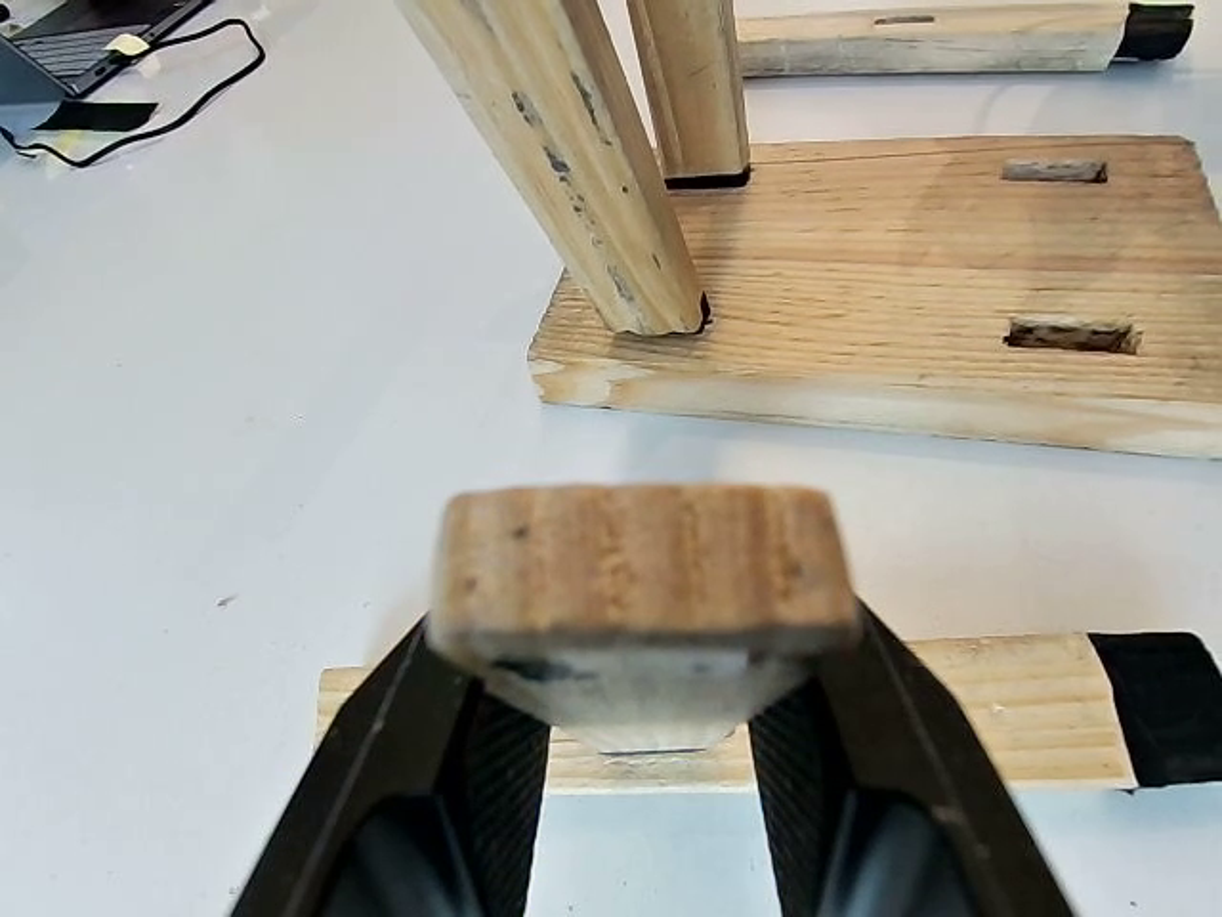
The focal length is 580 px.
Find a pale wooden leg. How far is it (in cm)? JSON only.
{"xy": [531, 67], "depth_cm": 12.6}
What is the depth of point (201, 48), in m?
0.547
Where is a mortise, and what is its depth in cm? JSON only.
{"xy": [1028, 333], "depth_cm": 19.5}
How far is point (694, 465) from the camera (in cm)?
21.8
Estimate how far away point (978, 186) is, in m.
0.236
